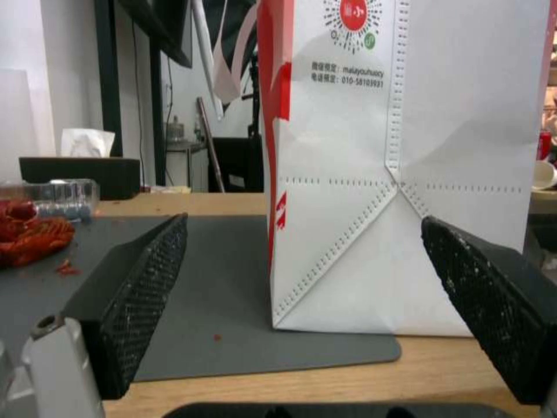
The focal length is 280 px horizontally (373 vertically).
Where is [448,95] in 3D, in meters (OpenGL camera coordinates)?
(0.133, 0.065, -0.214)

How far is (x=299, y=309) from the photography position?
23.8 cm

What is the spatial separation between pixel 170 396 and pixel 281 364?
80 mm

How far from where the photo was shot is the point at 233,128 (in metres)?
2.612

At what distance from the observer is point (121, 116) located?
1.012 meters

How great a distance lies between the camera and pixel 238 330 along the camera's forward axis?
25.1cm

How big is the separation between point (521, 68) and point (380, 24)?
0.111 metres

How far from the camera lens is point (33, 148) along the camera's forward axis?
71.2 centimetres

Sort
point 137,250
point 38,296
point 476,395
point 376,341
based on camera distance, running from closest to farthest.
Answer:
point 137,250 → point 476,395 → point 376,341 → point 38,296

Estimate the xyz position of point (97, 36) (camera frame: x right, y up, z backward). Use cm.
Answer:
(-54.0, 38.7, -84.0)

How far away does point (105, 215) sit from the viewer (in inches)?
21.96

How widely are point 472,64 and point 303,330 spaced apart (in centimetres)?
20.8

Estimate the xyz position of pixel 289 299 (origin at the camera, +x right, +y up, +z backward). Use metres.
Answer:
(0.011, -0.058, -0.236)

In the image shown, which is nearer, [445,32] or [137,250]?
[137,250]

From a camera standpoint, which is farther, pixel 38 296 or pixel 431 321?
pixel 38 296

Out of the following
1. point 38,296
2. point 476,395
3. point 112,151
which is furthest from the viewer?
point 112,151

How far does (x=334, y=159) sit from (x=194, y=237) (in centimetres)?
31.2

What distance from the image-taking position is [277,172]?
0.727 ft

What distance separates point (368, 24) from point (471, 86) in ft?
0.289

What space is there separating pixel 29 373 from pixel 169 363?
17.1 cm

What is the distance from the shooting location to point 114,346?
0.068 metres

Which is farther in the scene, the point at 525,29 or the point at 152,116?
the point at 152,116

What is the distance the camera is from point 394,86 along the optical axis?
21.4 cm
